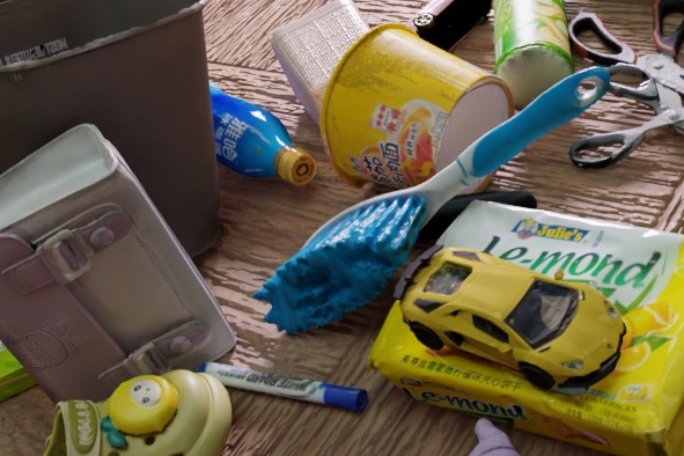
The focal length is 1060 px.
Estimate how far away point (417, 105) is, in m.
0.815
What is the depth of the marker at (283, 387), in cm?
77.8
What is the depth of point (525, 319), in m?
0.634
